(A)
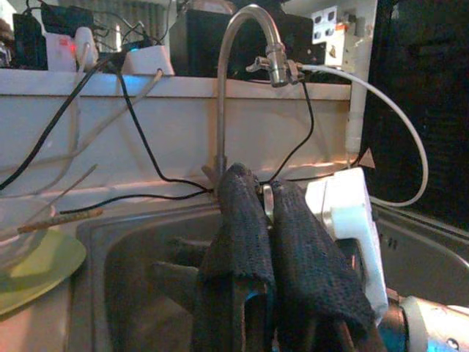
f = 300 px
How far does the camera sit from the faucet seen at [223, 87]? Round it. 0.53m
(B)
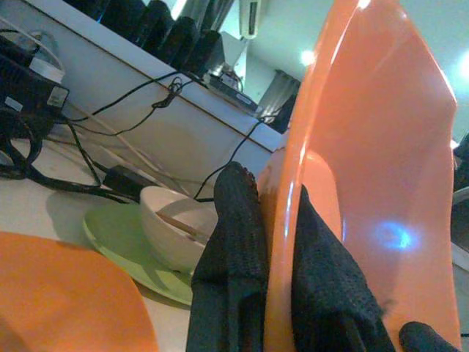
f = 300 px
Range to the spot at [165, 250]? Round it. 0.34m
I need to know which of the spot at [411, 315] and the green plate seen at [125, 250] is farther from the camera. the green plate seen at [125, 250]
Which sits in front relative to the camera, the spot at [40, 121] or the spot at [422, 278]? the spot at [422, 278]
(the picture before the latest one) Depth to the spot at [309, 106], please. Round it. 0.66m
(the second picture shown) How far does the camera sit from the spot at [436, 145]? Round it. 0.19m
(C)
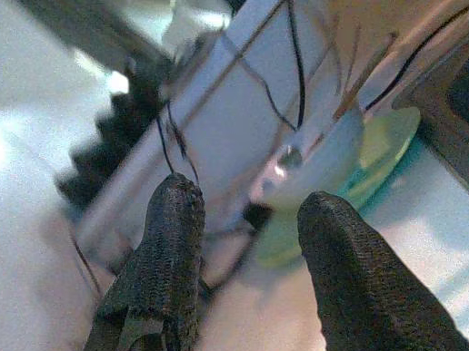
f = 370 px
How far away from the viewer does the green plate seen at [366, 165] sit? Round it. 0.37m
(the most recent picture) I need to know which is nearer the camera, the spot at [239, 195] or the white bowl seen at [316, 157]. the white bowl seen at [316, 157]
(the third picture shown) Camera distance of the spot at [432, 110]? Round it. 0.36m
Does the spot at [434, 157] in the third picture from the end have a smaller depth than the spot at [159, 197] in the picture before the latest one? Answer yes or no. no
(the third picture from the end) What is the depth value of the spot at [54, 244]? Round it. 0.38m
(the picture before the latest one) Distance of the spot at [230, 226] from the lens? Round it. 0.07m
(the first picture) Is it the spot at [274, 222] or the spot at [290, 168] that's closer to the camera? the spot at [274, 222]
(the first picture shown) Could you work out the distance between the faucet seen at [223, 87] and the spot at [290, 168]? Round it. 0.28m
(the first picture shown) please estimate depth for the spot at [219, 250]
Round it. 0.07m
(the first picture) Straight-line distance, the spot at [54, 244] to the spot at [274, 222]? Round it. 0.40m
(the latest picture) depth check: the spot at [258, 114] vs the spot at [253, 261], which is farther the spot at [258, 114]
